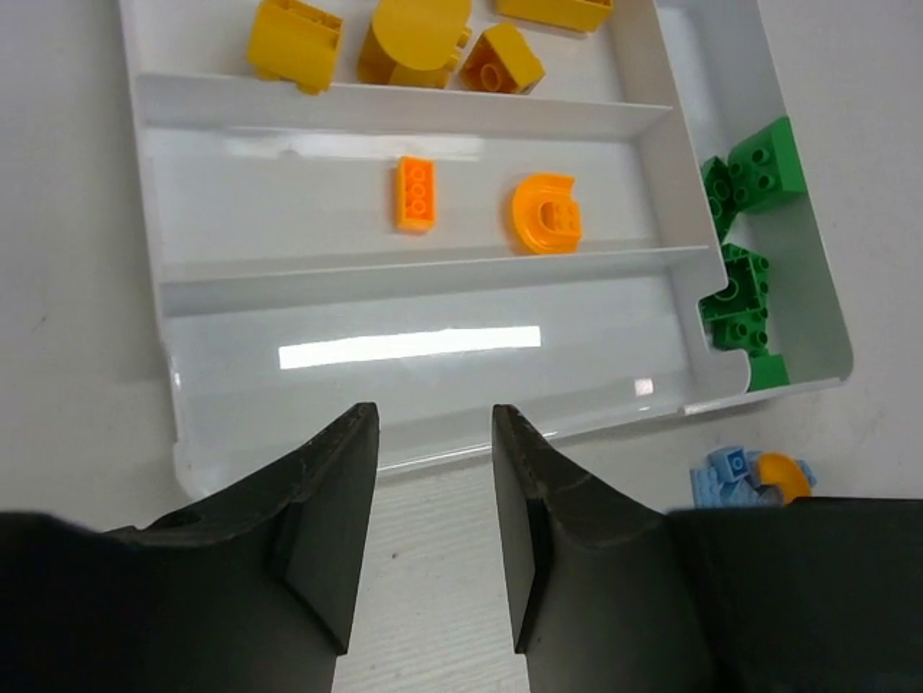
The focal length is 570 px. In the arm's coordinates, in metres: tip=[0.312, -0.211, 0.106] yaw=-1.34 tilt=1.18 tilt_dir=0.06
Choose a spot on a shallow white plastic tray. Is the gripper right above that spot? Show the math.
Shallow white plastic tray: at (299, 309)
Where the gripper would land: (360, 448)
Gap right in the picture ≈ -0.030 m
Gap up in the picture ≈ 0.057 m
Picture right, in the arm's axes = (cos(yaw), sin(yaw)) = (cos(-1.34), sin(-1.34)) = (0.229, -0.973)
Picture up, in the arm's axes = (-sin(yaw), cos(yaw)) = (0.973, 0.229)
Move = gap right * picture right + gap up * picture up = -0.030 * (0.229, -0.973) + 0.057 * (0.973, 0.229) = (0.049, 0.042) m
Goal = tip + move = (0.312, -0.211) + (0.049, 0.042) = (0.361, -0.169) m
Distance to move = sqrt(0.049^2 + 0.042^2) = 0.065 m
Lined up (within 0.02 m)? 0.065 >= 0.02, so no
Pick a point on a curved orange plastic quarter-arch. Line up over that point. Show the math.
Curved orange plastic quarter-arch: at (545, 212)
Where the gripper would land: (360, 448)
Gap right in the picture ≈ 0.088 m
Gap up in the picture ≈ 0.121 m
Picture right, in the arm's axes = (cos(yaw), sin(yaw)) = (cos(-1.34), sin(-1.34)) = (0.229, -0.973)
Picture up, in the arm's axes = (-sin(yaw), cos(yaw)) = (0.973, 0.229)
Move = gap right * picture right + gap up * picture up = 0.088 * (0.229, -0.973) + 0.121 * (0.973, 0.229) = (0.138, -0.058) m
Goal = tip + move = (0.312, -0.211) + (0.138, -0.058) = (0.450, -0.269) m
Distance to move = sqrt(0.138^2 + (-0.058)^2) = 0.150 m
Lined up before moving (within 0.02 m)? 0.150 >= 0.02, so no
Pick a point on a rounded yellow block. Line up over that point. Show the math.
Rounded yellow block: at (418, 36)
Where the gripper would land: (360, 448)
Gap right in the picture ≈ 0.009 m
Gap up in the picture ≈ 0.178 m
Picture right, in the arm's axes = (cos(yaw), sin(yaw)) = (cos(-1.34), sin(-1.34)) = (0.229, -0.973)
Picture up, in the arm's axes = (-sin(yaw), cos(yaw)) = (0.973, 0.229)
Move = gap right * picture right + gap up * picture up = 0.009 * (0.229, -0.973) + 0.178 * (0.973, 0.229) = (0.175, 0.032) m
Goal = tip + move = (0.312, -0.211) + (0.175, 0.032) = (0.487, -0.179) m
Distance to move = sqrt(0.175^2 + 0.032^2) = 0.178 m
Lined up before moving (within 0.02 m)? 0.178 >= 0.02, so no
